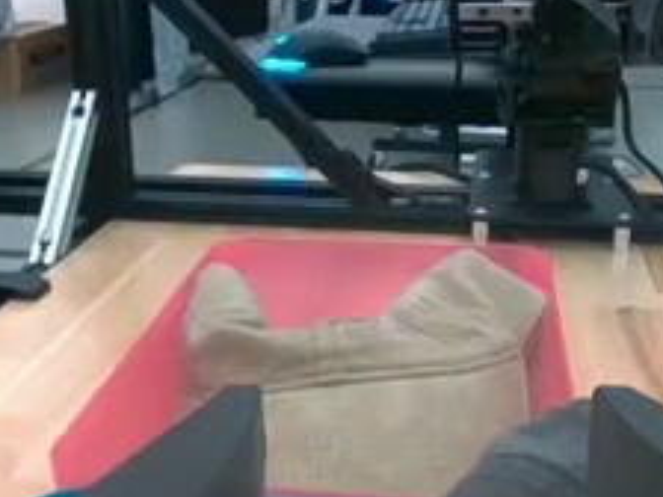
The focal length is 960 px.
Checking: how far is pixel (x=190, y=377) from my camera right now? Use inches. Around 17.0in.
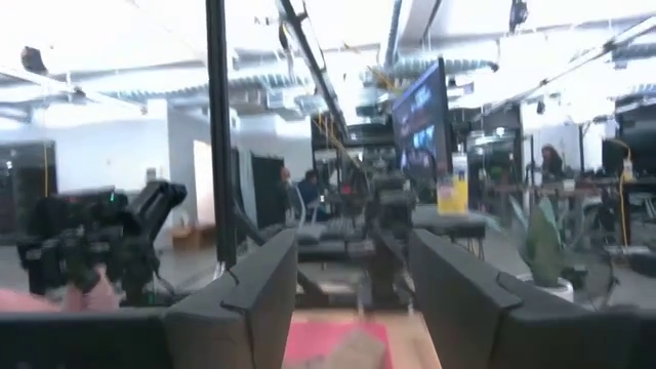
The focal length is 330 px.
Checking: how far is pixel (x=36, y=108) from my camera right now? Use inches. Around 178.4in.
